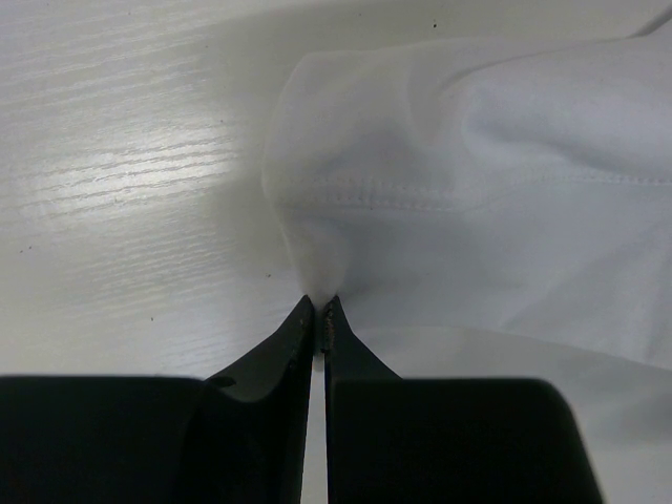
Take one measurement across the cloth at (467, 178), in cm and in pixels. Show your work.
Actual size ≈ 12.5 cm
Edges: (467, 39), (467, 327)
Size in pixels = 327 - 39 = 288 px
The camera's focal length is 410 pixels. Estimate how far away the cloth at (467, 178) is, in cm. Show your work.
Distance from the camera = focal length × actual size / size in pixels = 410 × 12.5 / 288 = 17.8 cm
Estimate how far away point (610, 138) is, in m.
0.165
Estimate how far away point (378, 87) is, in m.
0.155
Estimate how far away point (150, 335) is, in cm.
18.3
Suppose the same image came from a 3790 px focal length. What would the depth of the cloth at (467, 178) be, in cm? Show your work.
Distance from the camera = focal length × actual size / size in pixels = 3790 × 12.5 / 288 = 164.5 cm
